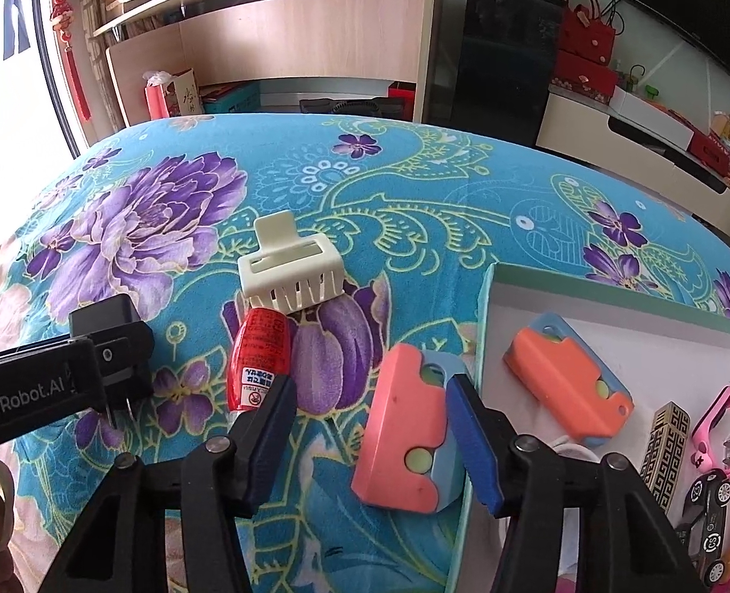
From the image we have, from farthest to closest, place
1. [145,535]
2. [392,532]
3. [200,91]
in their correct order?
1. [200,91]
2. [392,532]
3. [145,535]

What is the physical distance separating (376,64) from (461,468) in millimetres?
1390

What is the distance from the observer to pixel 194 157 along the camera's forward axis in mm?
280

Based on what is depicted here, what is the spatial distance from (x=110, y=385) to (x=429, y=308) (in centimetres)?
16.8

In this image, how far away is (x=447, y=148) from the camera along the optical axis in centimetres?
27.1

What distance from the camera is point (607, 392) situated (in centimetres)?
11.6

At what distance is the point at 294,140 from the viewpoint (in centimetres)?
28.4

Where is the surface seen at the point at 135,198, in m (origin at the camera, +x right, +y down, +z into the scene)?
(-0.217, -0.092, 0.242)

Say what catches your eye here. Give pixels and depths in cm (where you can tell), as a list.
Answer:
- teal-rimmed tray (485, 339)
- coral-and-blue plastic block (403, 444): 11.2 cm

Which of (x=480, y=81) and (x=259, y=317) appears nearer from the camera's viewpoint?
(x=259, y=317)

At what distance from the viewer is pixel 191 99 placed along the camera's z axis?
3.482 feet

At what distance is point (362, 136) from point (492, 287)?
0.200 meters

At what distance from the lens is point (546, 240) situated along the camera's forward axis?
20.6 centimetres

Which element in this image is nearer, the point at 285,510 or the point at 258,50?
the point at 285,510

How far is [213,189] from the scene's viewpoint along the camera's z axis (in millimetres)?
241

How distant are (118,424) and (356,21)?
4.568 feet

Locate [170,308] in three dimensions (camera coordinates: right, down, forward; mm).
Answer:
(-115, 7, 169)

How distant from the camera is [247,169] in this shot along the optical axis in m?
0.258
